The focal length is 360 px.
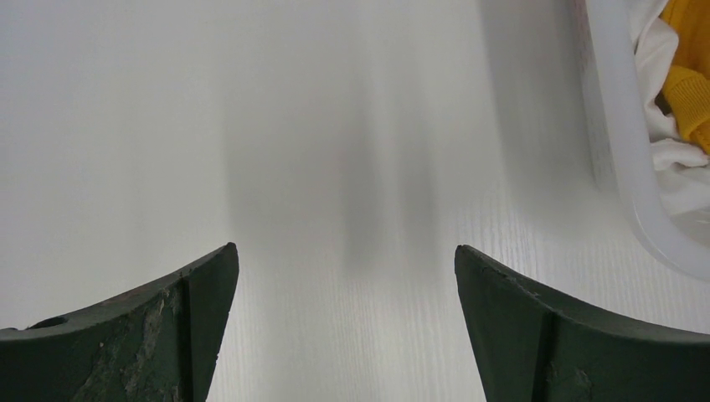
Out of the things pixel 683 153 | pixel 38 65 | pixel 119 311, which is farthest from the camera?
pixel 38 65

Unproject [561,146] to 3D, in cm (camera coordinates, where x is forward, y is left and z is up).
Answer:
(24.5, -14.0, 3.8)

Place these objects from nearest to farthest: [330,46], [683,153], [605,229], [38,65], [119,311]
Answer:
[119,311] → [683,153] → [605,229] → [330,46] → [38,65]

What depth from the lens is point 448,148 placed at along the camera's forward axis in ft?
0.85

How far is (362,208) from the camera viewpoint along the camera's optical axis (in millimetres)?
267

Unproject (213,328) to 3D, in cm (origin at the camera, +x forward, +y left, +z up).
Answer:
(12.2, 4.8, -4.2)

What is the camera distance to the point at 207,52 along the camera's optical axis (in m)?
0.29

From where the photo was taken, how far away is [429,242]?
257 mm

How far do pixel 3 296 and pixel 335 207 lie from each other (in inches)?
12.41

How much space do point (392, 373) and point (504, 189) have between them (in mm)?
153

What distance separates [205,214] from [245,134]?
0.07 meters

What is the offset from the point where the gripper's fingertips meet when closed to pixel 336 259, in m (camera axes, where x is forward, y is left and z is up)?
(0.120, 0.010, -0.021)

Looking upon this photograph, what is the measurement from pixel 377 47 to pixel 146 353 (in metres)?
0.25

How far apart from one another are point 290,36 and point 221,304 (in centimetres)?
22.6

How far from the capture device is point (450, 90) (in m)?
0.26

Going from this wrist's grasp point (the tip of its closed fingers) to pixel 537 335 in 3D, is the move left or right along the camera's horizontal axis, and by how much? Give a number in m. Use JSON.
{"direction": "right", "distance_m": 0.047}

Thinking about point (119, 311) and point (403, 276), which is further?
point (403, 276)

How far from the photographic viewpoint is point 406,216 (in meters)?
0.26

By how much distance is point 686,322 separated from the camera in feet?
0.74

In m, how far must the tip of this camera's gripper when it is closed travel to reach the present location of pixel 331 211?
0.12

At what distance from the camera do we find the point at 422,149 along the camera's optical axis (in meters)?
0.26

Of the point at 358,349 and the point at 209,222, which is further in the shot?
the point at 209,222

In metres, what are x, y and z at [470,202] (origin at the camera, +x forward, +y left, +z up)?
(0.253, -0.081, 0.001)

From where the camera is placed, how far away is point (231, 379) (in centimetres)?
28.0

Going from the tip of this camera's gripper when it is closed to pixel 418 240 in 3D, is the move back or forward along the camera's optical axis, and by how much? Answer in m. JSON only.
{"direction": "forward", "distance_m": 0.110}

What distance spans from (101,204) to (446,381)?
312 millimetres

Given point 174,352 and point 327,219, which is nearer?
point 174,352
